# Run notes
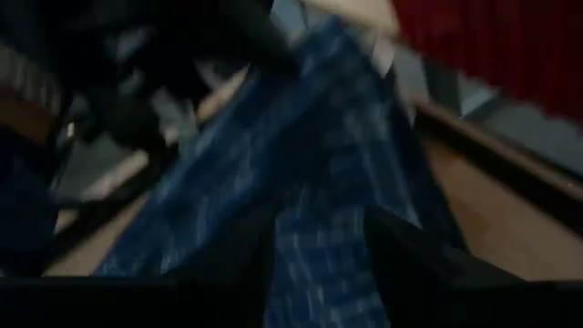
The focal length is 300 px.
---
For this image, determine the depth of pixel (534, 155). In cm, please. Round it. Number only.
28
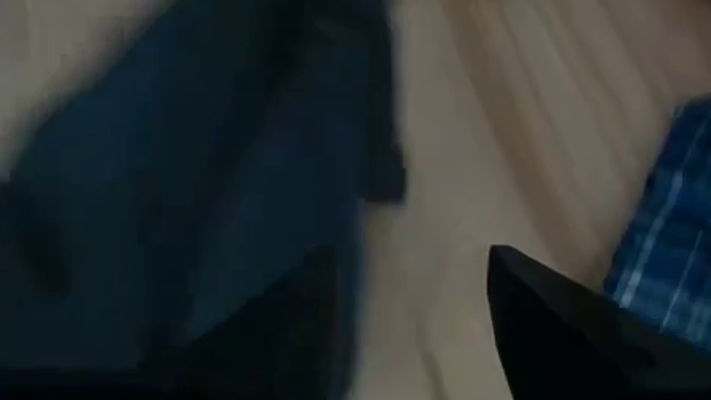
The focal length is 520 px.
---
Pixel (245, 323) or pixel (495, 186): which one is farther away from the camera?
pixel (495, 186)
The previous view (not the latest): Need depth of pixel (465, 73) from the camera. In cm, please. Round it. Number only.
35
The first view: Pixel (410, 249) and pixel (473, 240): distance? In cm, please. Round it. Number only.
25
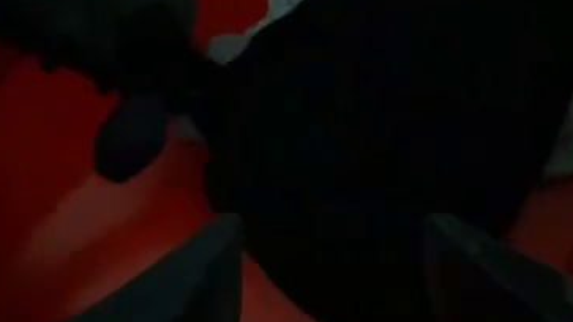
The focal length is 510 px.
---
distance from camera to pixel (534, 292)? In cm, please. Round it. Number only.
7
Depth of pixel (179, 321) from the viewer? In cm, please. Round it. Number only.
6
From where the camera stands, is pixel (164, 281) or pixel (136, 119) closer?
pixel (164, 281)
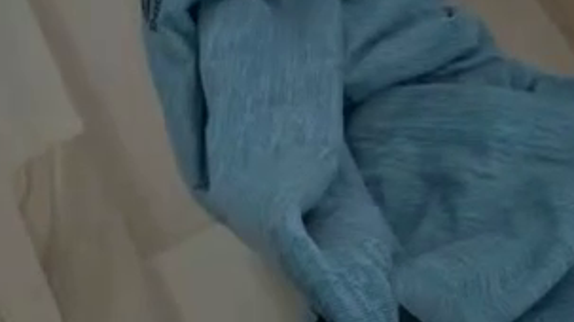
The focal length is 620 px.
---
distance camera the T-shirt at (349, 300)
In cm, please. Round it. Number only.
9
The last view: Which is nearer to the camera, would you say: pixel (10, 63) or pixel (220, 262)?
pixel (220, 262)
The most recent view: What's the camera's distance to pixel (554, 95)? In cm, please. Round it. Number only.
31
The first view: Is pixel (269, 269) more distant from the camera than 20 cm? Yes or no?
No.
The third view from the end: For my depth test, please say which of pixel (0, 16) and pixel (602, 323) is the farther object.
pixel (0, 16)
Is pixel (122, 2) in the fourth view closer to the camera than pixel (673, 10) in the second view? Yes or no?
Yes.
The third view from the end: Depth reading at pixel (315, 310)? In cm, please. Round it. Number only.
8
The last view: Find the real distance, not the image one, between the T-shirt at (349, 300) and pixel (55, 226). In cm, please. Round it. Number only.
25
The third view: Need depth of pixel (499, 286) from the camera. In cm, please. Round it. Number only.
7
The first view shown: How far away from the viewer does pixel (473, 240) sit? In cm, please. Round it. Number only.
27
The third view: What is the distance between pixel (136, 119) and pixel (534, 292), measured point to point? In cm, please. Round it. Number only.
30
